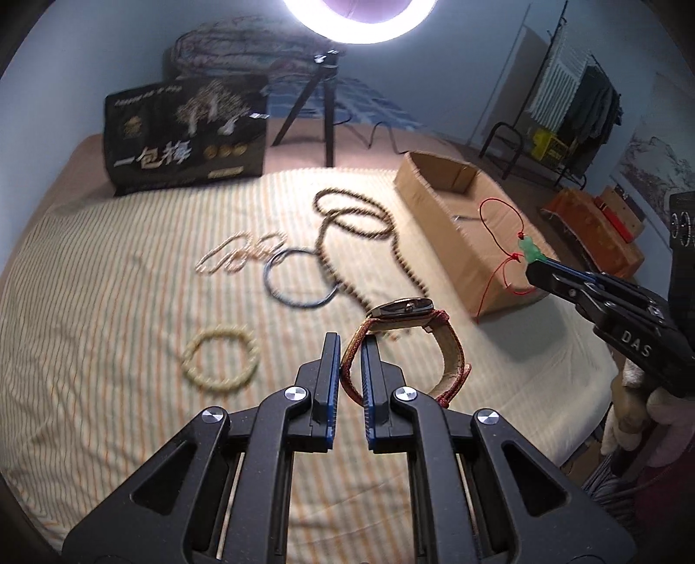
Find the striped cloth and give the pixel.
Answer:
[109, 278]

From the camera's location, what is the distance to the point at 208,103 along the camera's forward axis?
0.251 metres

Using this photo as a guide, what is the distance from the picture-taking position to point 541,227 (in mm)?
1295

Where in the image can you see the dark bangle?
(300, 278)

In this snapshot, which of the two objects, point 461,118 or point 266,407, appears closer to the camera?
point 266,407

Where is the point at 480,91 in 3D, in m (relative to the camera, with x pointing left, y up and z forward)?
(-1.031, 1.427, 1.539)

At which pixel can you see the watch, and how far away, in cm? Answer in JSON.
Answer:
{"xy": [408, 308], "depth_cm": 11.6}

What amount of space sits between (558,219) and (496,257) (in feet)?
4.957

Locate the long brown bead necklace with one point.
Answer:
(348, 226)

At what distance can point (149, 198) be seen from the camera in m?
0.268

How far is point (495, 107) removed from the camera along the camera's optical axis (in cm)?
166.1

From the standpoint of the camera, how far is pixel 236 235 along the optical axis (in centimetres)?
26.7

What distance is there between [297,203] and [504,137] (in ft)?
7.204

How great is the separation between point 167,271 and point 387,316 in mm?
220

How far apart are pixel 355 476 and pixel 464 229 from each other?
351 millimetres

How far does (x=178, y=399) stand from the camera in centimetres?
15.5

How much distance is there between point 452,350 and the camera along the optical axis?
0.382 feet

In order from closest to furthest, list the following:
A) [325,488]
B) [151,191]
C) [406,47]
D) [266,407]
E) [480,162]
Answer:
[266,407]
[325,488]
[151,191]
[406,47]
[480,162]

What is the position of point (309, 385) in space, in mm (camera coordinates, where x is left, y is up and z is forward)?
(13, -37, 83)

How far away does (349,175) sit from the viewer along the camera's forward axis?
15.83 inches

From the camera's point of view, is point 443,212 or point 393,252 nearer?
point 443,212

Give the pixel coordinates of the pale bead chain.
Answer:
[239,256]

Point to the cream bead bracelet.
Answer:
[220, 362]
